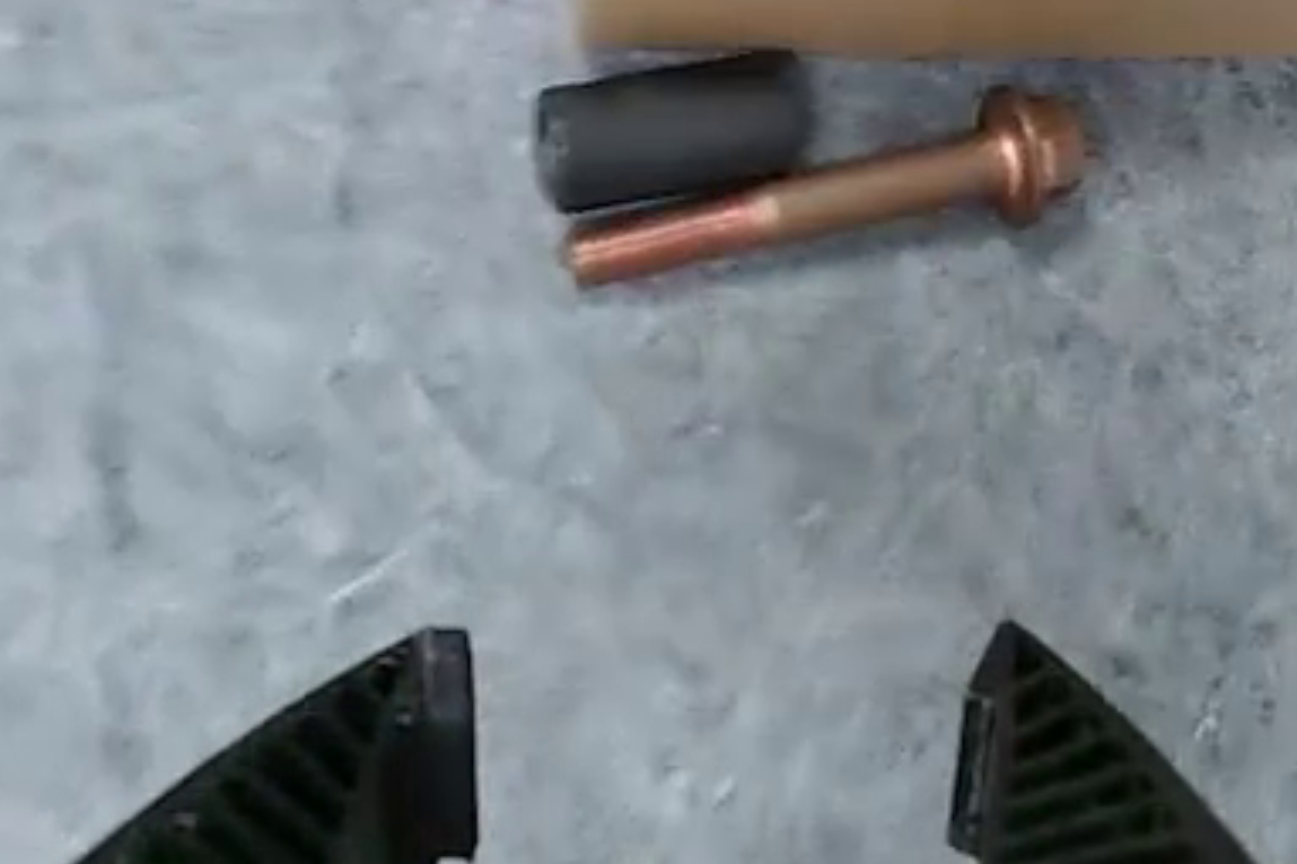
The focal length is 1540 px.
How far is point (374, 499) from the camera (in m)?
0.224
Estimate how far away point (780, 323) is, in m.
0.229
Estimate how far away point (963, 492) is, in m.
0.226
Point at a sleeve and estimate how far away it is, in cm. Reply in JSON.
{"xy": [675, 133], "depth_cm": 21.9}
